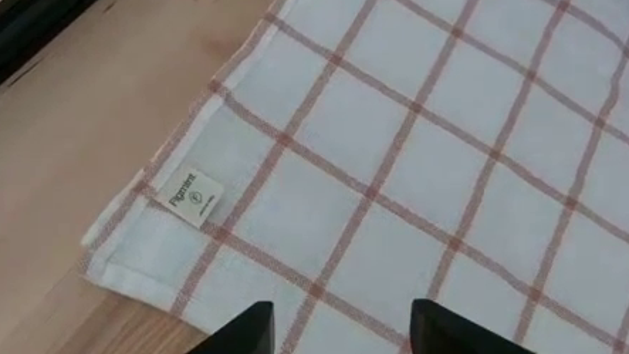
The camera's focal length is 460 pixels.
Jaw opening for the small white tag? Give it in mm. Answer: 29 millimeters, roughly.
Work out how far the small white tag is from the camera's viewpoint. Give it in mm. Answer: The depth is 256 millimeters.
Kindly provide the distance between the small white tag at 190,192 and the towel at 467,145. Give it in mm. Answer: Roughly 170 millimeters in a straight line.
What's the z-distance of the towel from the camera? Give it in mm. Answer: It's 285 millimeters away.
